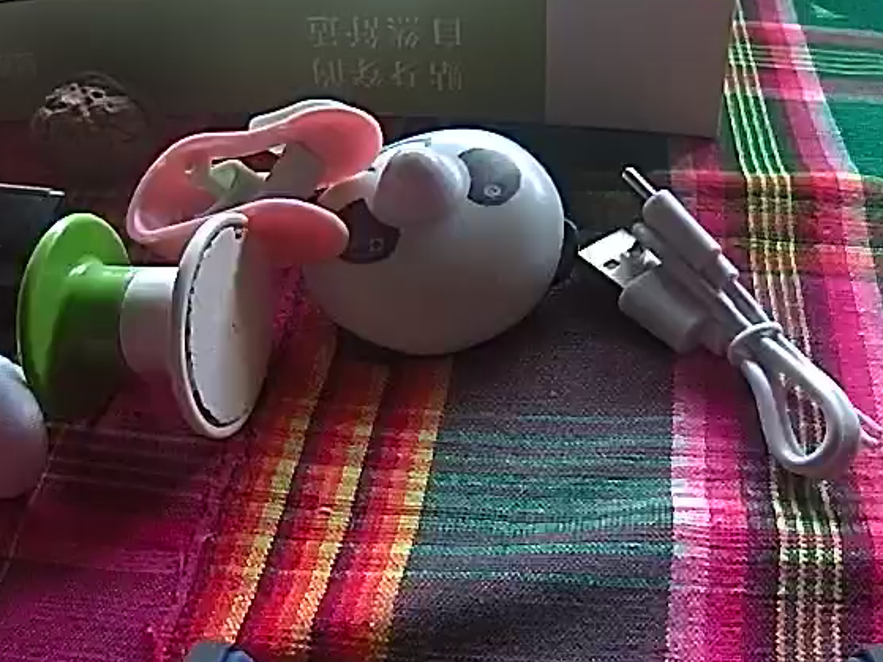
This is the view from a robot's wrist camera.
To nest the panda gadget onto the green-and-white roller, which horizontal direction must the panda gadget move as the camera sees it: right or left?
left
After rotating the image 180 degrees, does the panda gadget appear to the left of the green-and-white roller?
yes
